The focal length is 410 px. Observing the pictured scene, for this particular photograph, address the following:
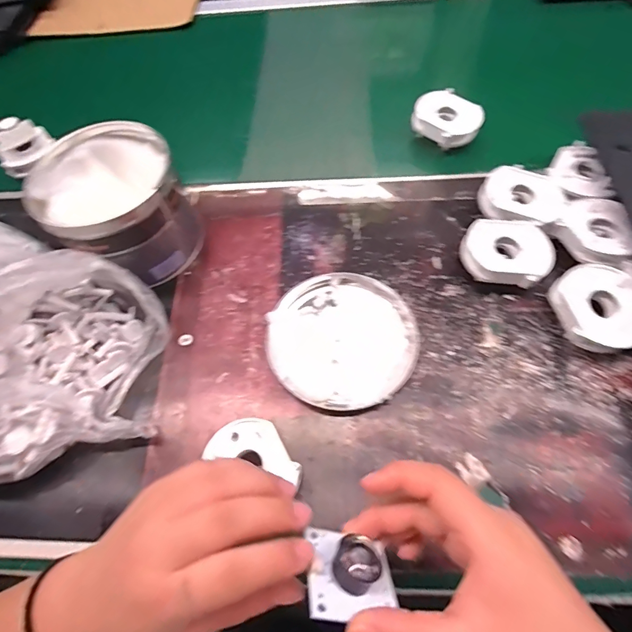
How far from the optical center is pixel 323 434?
13.23 inches

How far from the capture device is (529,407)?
334mm

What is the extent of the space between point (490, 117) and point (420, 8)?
0.773 feet

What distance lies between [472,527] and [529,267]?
25.1cm

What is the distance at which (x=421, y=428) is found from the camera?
0.332 metres

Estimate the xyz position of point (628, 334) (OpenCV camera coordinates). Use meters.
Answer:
(0.246, 0.014, 0.331)

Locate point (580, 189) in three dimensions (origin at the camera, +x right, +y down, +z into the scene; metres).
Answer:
(0.253, -0.122, 0.397)

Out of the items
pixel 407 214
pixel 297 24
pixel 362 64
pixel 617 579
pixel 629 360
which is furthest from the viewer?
pixel 362 64

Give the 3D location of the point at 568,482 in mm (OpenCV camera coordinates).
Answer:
(185, 122, 309)

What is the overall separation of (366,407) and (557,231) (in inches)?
9.56

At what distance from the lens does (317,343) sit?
1.215 ft

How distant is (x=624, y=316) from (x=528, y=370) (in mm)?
86

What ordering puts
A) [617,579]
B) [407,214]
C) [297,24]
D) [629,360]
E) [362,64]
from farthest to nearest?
[362,64]
[297,24]
[407,214]
[629,360]
[617,579]

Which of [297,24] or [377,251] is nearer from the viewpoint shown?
[377,251]

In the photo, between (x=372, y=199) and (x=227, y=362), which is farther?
(x=372, y=199)

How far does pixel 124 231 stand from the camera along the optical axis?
34.2 cm

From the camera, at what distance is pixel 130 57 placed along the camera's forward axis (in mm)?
710

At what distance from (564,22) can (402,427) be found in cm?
71.6

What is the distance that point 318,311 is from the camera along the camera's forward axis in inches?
15.31

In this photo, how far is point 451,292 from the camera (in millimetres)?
389

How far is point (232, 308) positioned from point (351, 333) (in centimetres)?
11.8

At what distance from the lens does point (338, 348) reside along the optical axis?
1.211 ft
